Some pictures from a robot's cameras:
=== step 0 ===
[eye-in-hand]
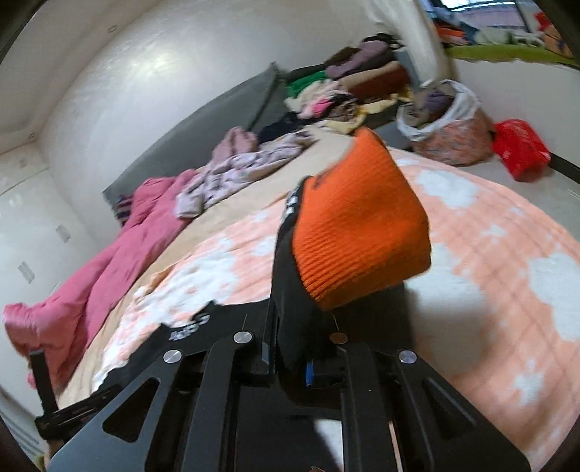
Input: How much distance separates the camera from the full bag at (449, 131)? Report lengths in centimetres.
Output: 88.9cm
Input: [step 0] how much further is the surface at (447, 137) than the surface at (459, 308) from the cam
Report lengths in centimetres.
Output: 75.1cm
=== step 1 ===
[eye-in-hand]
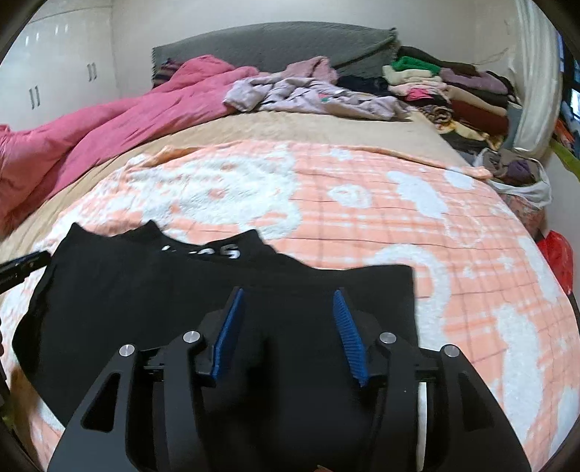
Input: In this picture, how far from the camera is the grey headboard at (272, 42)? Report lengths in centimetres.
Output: 130.2cm
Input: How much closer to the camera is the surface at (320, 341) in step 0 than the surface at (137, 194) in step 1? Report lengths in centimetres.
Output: 26.2cm
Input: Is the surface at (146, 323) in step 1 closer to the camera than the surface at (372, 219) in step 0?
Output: no
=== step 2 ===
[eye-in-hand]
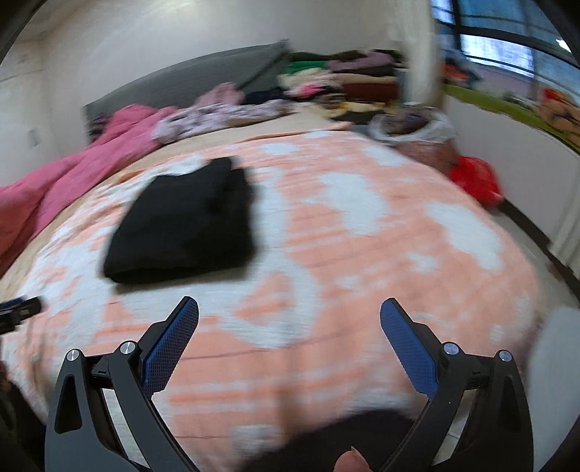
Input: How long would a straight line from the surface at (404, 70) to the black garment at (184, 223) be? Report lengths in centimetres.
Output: 197.6cm
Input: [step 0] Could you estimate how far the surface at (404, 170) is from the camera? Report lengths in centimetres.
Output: 40.7cm
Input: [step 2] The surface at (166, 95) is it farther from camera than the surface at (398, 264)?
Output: yes
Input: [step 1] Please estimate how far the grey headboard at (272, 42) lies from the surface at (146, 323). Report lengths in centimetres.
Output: 196.8cm
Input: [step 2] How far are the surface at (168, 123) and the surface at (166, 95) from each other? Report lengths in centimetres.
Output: 110.3cm
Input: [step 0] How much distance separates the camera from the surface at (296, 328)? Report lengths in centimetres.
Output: 7.1cm
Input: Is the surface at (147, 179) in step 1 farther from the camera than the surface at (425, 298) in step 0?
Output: yes
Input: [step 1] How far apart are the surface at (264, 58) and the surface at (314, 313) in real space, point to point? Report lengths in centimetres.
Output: 190.3cm
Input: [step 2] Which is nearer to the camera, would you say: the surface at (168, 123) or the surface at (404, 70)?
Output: the surface at (168, 123)
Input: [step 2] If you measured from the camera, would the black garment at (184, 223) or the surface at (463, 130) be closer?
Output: the black garment at (184, 223)
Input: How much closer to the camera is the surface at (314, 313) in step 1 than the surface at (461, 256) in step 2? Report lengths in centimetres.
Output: 4.6cm
